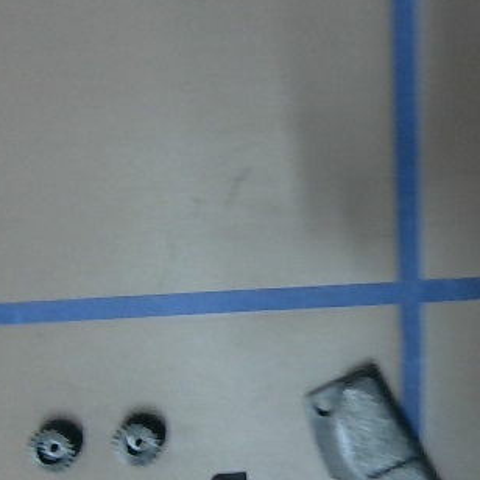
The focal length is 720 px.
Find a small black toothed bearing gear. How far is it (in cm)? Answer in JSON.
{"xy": [55, 444], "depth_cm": 32.4}
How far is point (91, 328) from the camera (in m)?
0.32
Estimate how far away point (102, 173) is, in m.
0.30
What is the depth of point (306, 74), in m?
0.29
